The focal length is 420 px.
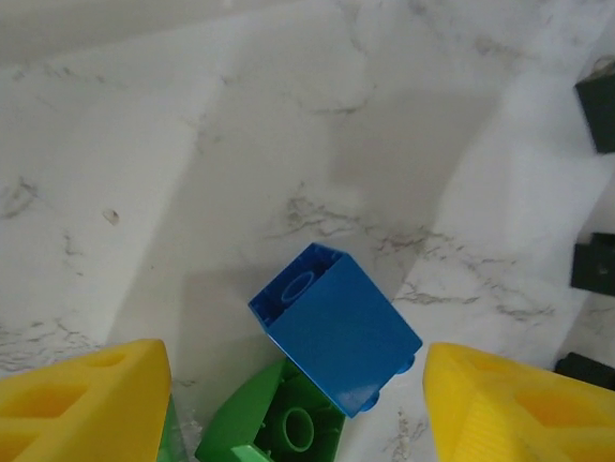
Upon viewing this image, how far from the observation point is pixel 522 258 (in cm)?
17.4

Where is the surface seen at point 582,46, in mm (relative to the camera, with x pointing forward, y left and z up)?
(174, -113, 76)

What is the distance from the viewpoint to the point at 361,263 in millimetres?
153

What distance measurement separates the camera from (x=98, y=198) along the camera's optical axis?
0.126m

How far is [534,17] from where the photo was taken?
167 mm

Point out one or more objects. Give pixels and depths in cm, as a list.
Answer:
- blue brick (336, 326): 11.8 cm
- green brick (285, 432): 12.5 cm

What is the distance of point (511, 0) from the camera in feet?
0.535

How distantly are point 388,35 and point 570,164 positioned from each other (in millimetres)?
95

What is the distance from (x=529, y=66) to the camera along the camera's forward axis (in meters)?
0.168

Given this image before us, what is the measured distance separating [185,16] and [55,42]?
39 millimetres

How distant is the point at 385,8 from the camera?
148 mm

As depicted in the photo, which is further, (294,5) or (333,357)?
(294,5)

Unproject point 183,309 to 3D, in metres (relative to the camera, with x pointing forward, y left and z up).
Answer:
(0.136, 0.041, -0.026)

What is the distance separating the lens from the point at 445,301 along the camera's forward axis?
165 millimetres

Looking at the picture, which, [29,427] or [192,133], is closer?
[29,427]

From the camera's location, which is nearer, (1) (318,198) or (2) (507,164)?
(1) (318,198)

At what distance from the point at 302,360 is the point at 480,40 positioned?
0.443 ft

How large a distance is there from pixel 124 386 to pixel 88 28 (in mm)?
106
